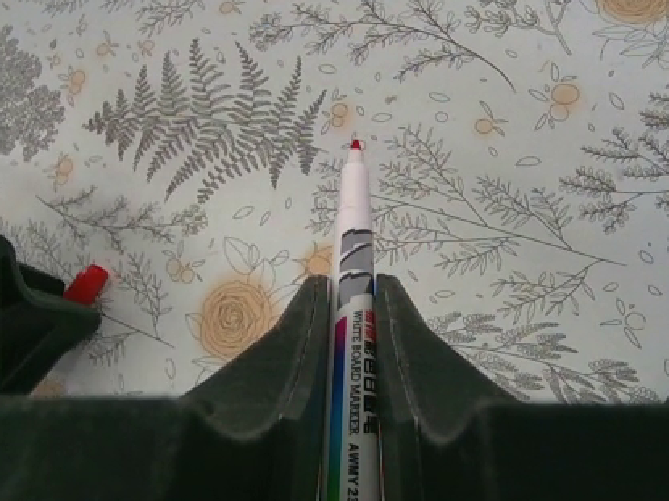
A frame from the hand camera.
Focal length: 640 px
### Is it more than 600 mm from the camera to the spot at <97, 389>?
No

### Estimate the distance from the camera to the spot at <349, 24>.
Maybe 349 mm.

### Say which is more distant from the camera: the spot at <469, 453> or the spot at <339, 374>.
The spot at <339, 374> is more distant.

### How much distance separates the camera from the spot at <147, 340>?
Around 349 mm.

### I want to know how far the spot at <71, 229> is from the camera.
I'd say 381 mm.

### What distance is the spot at <91, 390> from the camera at?
355 mm or so.

